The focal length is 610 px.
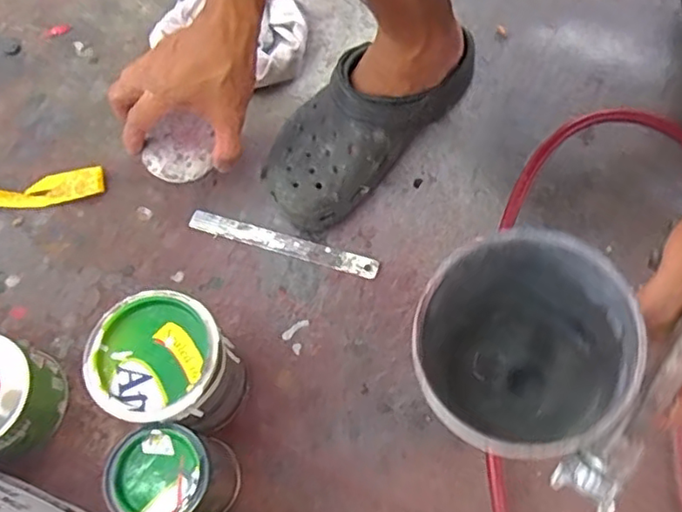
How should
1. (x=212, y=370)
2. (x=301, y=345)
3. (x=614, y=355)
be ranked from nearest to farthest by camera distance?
1. (x=614, y=355)
2. (x=212, y=370)
3. (x=301, y=345)

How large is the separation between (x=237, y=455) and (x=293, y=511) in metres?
0.070

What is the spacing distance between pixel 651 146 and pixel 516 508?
400mm

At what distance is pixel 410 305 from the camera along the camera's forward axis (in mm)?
574

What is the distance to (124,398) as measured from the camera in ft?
1.542

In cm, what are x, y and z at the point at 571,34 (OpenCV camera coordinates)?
(26.7, -25.1, 68.6)

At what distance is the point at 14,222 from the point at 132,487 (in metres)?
0.346

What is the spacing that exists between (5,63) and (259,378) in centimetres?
48.2

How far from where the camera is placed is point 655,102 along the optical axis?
2.095ft

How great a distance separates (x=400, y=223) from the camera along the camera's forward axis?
61.5cm

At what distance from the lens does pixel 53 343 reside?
0.609m

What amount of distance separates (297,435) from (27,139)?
1.445 ft

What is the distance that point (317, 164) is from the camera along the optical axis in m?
0.601

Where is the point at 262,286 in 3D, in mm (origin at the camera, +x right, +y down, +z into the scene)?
(-74, 32, 610)

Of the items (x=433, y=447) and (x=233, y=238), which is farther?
(x=233, y=238)

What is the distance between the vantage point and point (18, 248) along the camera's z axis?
2.141 ft

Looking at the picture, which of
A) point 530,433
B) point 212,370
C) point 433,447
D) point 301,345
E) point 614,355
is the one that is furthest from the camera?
point 301,345

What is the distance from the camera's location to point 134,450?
462mm

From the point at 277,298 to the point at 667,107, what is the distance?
0.461m

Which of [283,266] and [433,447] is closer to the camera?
[433,447]

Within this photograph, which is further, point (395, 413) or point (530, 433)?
point (395, 413)

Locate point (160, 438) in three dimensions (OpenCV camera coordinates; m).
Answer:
(-0.132, 0.138, 0.464)

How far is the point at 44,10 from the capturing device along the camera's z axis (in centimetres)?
76.2
